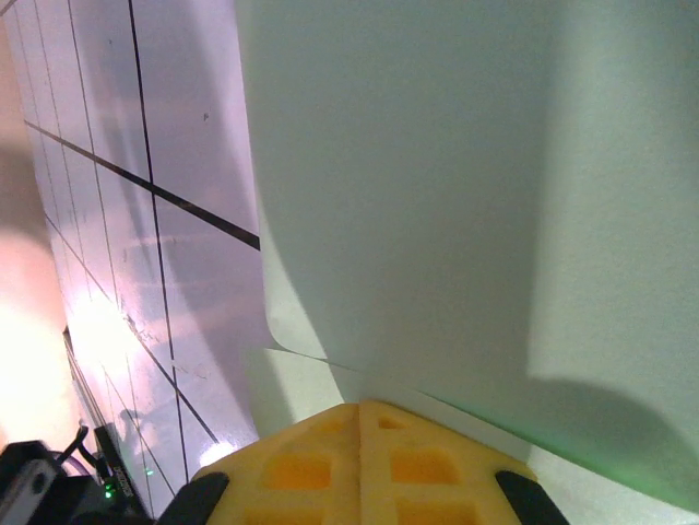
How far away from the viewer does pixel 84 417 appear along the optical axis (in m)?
0.623

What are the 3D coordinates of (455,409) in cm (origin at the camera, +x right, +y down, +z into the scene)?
(1.9, 2.5, 7.6)

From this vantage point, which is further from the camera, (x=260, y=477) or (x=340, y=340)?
(x=340, y=340)

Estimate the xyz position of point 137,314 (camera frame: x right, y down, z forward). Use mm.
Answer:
(-122, 27, 248)

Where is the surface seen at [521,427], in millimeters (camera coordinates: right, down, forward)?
(27, 25, 67)

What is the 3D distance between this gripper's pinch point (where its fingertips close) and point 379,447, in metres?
0.023

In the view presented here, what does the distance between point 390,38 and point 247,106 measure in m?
0.050

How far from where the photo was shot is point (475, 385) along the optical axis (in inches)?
2.82

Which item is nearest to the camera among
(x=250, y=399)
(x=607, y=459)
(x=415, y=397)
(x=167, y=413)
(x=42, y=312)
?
(x=607, y=459)

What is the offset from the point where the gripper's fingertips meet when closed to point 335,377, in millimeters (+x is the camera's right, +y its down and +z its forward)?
(-5, -8, 8)

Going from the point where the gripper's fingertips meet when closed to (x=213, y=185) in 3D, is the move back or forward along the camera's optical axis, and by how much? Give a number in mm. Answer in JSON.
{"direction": "forward", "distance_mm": 39}

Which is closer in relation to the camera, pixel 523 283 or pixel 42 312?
pixel 523 283

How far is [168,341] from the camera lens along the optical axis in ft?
0.682

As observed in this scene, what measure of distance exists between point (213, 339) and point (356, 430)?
9.8 cm

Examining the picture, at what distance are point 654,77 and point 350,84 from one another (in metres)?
0.049

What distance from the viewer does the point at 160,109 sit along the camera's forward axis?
0.154 m

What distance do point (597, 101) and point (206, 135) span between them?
10.9 cm

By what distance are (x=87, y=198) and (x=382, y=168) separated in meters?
0.276

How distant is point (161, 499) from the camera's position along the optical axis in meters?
0.312

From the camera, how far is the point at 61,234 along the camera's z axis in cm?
42.4

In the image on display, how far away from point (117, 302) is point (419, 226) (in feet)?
0.873

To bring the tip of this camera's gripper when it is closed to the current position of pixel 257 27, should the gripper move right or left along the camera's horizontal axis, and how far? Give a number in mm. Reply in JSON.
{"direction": "left", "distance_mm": 23}

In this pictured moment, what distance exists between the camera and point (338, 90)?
0.082 m

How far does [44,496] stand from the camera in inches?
5.52

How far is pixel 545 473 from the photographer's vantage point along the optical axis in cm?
6.5

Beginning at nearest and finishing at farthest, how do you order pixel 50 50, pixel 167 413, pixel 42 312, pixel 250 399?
pixel 250 399 < pixel 167 413 < pixel 50 50 < pixel 42 312
